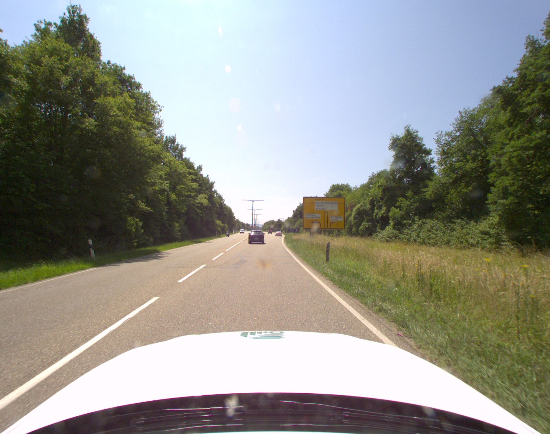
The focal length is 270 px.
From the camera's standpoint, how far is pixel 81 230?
16089 millimetres

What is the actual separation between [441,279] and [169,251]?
17.4 meters

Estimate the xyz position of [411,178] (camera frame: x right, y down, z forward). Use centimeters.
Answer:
(1846, -514, 3856)

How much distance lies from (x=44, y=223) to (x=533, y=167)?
95.1ft

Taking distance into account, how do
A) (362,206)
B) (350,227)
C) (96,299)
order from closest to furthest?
(96,299) < (362,206) < (350,227)

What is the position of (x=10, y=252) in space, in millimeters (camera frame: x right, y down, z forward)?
(-12955, 1744, 12375)

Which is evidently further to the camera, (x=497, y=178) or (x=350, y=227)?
(x=350, y=227)

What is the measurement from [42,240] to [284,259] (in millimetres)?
12923

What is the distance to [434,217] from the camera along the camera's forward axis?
3260cm

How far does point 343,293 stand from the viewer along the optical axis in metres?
6.46

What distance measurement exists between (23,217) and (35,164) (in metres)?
2.69

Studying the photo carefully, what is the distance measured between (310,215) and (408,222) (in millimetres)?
14670

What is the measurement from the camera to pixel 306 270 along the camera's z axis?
33.3ft

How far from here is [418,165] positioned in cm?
3662

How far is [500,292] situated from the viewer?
17.4 feet

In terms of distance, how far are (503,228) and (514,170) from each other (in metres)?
4.85

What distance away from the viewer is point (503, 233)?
68.2 ft

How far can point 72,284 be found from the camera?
7.43 metres

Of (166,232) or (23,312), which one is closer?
(23,312)

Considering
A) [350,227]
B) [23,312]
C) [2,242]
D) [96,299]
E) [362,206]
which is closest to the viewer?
[23,312]

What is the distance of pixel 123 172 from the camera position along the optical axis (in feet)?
60.6

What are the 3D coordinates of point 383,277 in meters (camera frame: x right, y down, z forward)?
(3.29, 1.84, 8.37)

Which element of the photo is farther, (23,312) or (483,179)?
(483,179)
